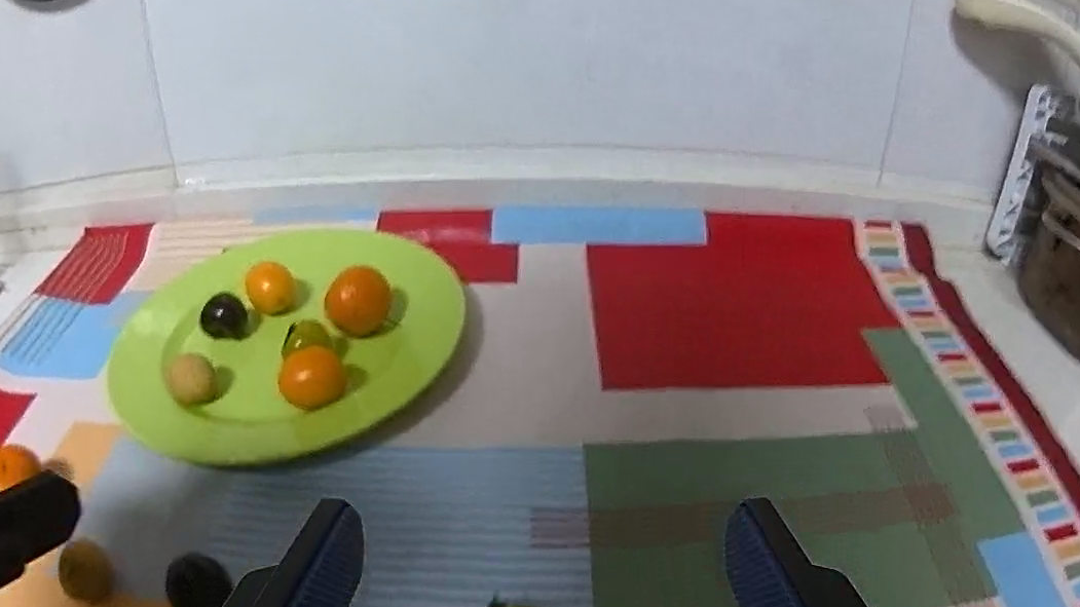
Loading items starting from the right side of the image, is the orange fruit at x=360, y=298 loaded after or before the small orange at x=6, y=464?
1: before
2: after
1
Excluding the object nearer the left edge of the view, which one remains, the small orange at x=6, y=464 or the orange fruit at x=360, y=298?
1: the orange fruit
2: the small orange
1
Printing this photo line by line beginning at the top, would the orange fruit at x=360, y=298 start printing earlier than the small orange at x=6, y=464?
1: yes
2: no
1
